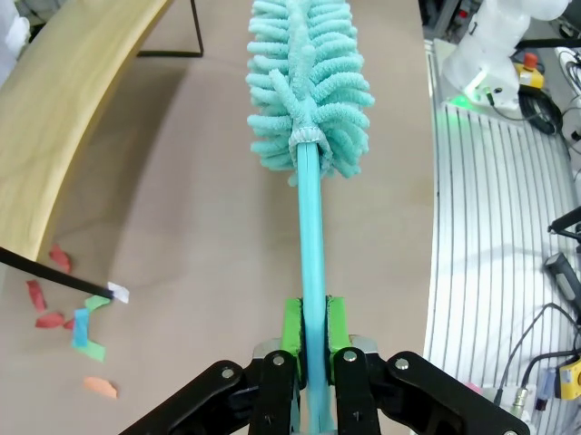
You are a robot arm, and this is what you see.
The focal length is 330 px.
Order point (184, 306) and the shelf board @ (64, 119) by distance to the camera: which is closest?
shelf board @ (64, 119)

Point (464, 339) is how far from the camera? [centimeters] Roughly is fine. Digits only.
49

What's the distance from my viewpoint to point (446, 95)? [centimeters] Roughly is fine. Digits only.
68

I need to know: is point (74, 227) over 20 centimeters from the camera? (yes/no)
Yes

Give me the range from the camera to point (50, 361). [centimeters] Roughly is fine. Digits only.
33

